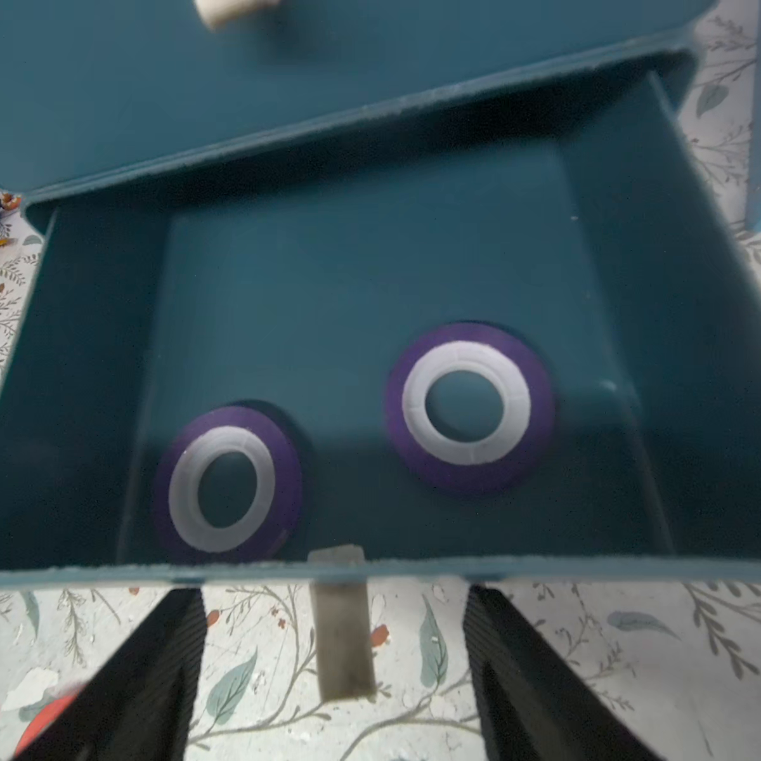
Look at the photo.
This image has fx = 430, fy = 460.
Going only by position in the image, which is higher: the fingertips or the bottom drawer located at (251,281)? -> the bottom drawer located at (251,281)
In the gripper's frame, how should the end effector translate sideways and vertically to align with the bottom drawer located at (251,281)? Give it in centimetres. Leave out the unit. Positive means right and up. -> [-3.6, 4.0]
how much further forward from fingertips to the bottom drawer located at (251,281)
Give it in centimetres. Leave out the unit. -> 11.3
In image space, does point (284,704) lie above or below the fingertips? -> below
